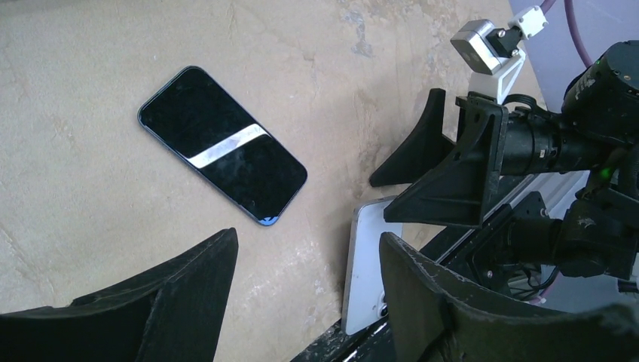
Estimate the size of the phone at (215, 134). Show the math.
Actual size ≈ 14.5 cm
Edges: (162, 89), (292, 199)
Apparent size = √((292 − 162)² + (199 − 89)²) = 170 px
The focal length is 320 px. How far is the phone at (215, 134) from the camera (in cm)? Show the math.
Distance = focal length × actual size / apparent size = 320 × 14.5 / 170 = 27.3 cm
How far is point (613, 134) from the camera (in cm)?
24.8
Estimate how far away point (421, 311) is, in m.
0.085
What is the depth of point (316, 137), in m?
0.340
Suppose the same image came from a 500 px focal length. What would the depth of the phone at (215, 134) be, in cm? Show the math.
Distance = focal length × actual size / apparent size = 500 × 14.5 / 170 = 42.6 cm
